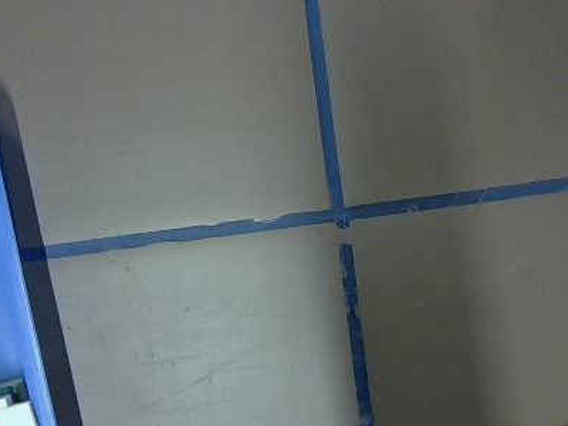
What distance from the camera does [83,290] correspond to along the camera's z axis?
0.49 m

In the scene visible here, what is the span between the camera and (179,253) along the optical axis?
48.5 cm

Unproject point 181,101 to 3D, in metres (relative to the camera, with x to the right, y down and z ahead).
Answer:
(-0.074, -0.080, 0.474)

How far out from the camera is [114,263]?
1.598ft

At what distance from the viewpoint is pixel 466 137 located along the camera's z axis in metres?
0.47

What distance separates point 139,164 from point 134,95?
0.05m

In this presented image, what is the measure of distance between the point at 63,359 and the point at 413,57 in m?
0.34

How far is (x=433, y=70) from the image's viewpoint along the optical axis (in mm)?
468

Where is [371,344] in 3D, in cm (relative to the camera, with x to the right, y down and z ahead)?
(6.5, 9.8, 48.8)

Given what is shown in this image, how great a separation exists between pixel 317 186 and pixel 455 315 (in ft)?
0.46

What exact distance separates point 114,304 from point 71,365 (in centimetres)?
5.7

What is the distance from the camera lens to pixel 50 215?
1.589 feet

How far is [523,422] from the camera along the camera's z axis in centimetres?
49.1

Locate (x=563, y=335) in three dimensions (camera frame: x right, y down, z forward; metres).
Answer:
(0.207, 0.091, 0.484)

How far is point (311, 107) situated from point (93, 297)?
0.697ft

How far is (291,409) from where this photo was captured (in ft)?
1.62

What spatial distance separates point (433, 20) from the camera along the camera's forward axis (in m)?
0.46

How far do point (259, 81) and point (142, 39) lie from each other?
0.288 ft
